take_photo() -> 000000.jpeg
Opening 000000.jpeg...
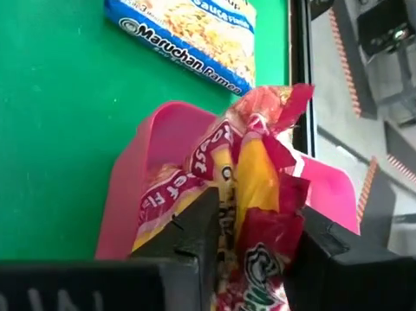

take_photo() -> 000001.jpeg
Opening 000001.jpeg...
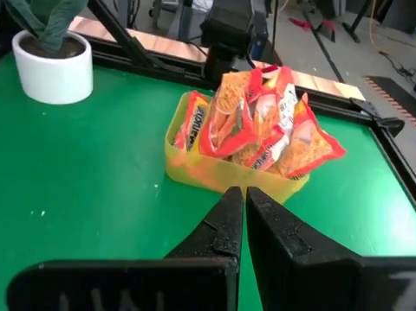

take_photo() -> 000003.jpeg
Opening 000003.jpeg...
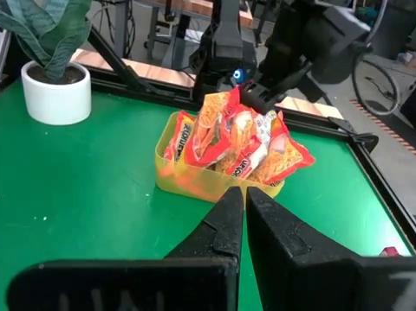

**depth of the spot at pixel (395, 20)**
4.084 metres

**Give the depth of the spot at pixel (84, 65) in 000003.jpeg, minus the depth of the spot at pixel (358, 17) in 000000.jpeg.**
-2.203 metres

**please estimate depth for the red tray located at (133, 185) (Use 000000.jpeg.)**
0.132 metres

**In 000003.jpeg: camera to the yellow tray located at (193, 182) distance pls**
0.396 metres

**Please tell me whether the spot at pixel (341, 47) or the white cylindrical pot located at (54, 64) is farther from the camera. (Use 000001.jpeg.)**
The spot at pixel (341, 47)

